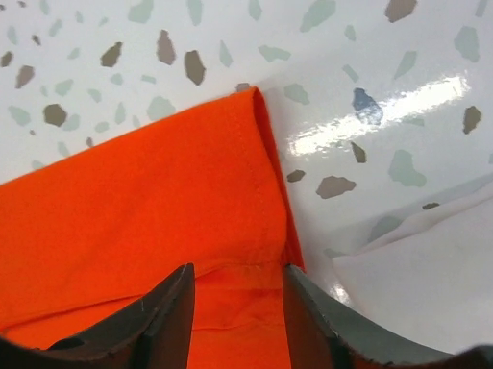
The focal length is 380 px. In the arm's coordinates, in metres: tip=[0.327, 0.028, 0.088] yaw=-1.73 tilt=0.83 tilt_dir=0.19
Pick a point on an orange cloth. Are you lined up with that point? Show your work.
Orange cloth: at (51, 251)
Spot straight below the gripper: (282, 248)
Error right in the picture ≈ -0.172 m
Error up in the picture ≈ -0.012 m
Picture right, in the arm's axes = (cos(yaw), sin(yaw)) = (cos(-1.73), sin(-1.73)) = (-0.159, -0.987)
Picture up, in the arm's axes = (-sin(yaw), cos(yaw)) = (0.987, -0.159)
Move = error right · picture right + error up · picture up = -0.172 · (-0.159, -0.987) + (-0.012) · (0.987, -0.159) = (0.016, 0.172) m
New position = tip + move = (0.327, 0.028) + (0.016, 0.172) = (0.343, 0.200) m
Length of the move = √(0.016² + 0.172²) = 0.173 m
Lined up (within 0.02 m)? 0.173 ≥ 0.02, so no
